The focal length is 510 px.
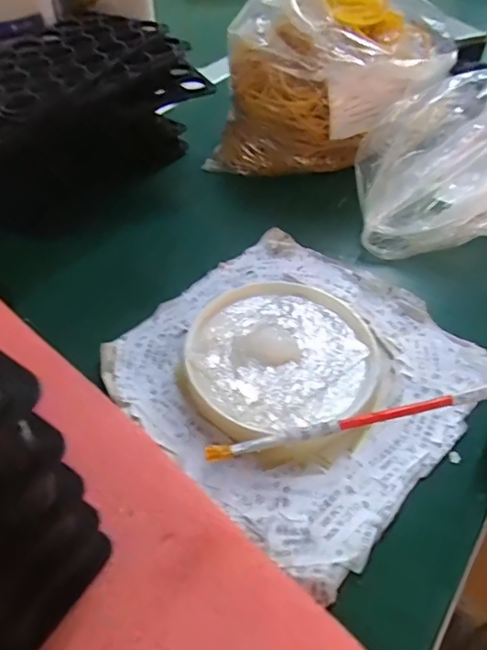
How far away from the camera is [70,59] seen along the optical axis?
0.378 metres

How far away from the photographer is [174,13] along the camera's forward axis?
94.6 cm

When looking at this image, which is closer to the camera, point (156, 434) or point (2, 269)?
point (156, 434)

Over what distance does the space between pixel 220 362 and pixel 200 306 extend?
0.064 metres

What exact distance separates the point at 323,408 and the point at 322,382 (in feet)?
0.061

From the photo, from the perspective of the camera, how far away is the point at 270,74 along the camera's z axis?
41.5 centimetres

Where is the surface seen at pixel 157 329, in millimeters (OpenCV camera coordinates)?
(-60, 3, 356)

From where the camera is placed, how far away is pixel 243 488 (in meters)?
0.285

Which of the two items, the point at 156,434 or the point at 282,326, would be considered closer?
the point at 156,434

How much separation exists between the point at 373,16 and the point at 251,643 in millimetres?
440

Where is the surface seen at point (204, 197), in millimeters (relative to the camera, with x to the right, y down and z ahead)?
(-37, -123, 481)

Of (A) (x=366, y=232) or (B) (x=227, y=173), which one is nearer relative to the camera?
(A) (x=366, y=232)

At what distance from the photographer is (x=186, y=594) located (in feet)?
0.799

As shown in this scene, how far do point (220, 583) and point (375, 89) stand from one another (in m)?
0.380

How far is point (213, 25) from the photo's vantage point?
3.091 feet

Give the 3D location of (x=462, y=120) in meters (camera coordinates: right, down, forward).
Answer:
(0.185, -0.173, 0.430)

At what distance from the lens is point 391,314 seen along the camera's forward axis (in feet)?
1.213

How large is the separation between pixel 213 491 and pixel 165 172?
33.5 centimetres

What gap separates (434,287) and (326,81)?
7.37 inches

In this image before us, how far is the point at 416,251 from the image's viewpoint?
41.0 cm

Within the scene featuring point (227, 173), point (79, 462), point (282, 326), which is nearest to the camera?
point (79, 462)

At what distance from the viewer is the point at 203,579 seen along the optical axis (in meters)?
0.247

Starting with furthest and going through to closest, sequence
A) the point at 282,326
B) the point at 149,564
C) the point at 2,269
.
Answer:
the point at 2,269 → the point at 282,326 → the point at 149,564
